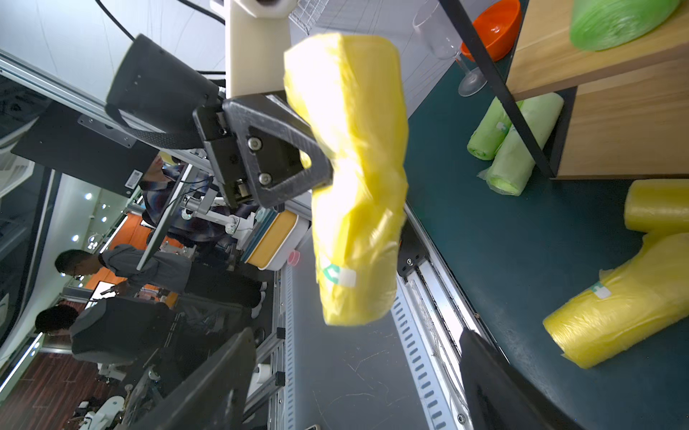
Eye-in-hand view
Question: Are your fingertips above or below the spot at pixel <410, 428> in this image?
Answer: above

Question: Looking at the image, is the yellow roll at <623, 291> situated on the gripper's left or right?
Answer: right

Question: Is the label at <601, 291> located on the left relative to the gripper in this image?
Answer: no

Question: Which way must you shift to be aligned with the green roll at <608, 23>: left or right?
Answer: right

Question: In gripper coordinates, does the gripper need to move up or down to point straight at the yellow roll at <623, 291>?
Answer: down

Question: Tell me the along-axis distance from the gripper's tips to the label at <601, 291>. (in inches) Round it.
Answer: 4

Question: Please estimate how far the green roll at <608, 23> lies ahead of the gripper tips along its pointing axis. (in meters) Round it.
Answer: 0.14

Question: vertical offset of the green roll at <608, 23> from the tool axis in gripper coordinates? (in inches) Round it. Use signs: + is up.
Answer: 5

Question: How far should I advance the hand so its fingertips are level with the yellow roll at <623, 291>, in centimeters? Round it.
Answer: 10

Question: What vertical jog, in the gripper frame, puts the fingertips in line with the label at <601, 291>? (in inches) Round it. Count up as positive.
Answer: -3

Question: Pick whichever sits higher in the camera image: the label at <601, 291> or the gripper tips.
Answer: the label at <601, 291>

